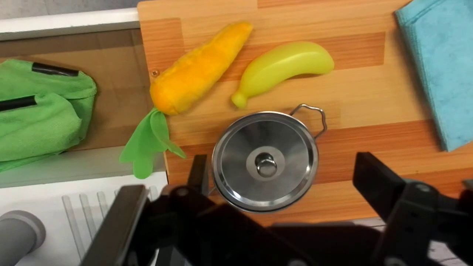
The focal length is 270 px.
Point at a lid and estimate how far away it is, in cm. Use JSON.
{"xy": [240, 147], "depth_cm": 25.8}
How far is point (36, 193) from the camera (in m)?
0.28
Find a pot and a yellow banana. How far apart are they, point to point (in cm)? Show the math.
Pot: pixel (323, 120), depth: about 27.0 cm
Yellow banana: pixel (285, 68), depth: about 23.7 cm
Offset across the image: about 6.2 cm
Depth offset = 27.0 - 23.7 = 3.3 cm
Distance = sqrt(offset across the image^2 + depth offset^2) = sqrt(6.2^2 + 3.3^2) = 7.0 cm
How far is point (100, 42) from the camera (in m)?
0.32
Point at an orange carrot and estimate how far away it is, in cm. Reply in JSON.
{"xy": [200, 70], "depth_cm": 22.7}
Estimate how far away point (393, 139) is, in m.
0.29
